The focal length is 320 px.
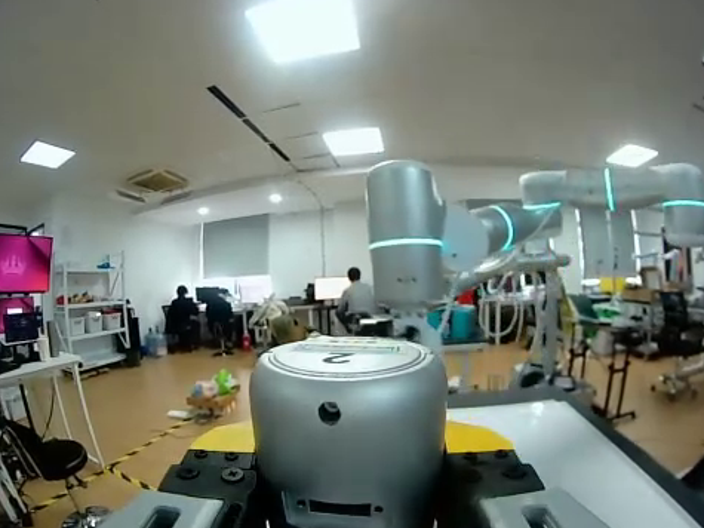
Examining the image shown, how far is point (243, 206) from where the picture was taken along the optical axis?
5.047m

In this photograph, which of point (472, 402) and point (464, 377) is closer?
point (472, 402)

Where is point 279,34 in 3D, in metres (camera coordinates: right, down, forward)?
(-0.443, -1.410, 1.506)

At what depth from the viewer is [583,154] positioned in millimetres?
3114

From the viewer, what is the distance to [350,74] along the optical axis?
208.4cm

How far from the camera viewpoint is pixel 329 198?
16.480ft

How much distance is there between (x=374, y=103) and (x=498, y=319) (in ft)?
12.038

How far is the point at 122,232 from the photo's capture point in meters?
4.048

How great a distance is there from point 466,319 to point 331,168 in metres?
3.070

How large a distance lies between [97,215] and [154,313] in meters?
1.960

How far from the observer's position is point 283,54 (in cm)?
171.4

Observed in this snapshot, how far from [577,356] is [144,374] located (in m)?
4.816

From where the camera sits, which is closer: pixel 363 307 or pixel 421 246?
pixel 421 246

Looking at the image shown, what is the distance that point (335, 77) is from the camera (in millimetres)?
2108

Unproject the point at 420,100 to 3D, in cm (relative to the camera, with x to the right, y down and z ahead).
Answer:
(58.6, -145.1, 245.1)

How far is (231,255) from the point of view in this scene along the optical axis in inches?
211.55

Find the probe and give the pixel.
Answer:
[347, 516]

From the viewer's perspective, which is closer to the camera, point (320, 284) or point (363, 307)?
point (363, 307)
